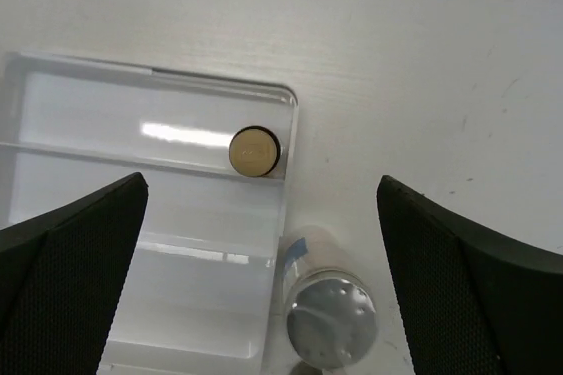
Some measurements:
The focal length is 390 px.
the tan cap at pixel x=253, y=150 approach depth from the gripper tips: 0.053 m
finger-to-whitish silver-lidded cylinder at pixel x=329, y=307 gap: 0.119 m
gap fingertips the white tray at pixel x=80, y=124: 0.285 m
the tan cap at pixel x=253, y=150 lateral offset from the fingertips: Left 0.007 m
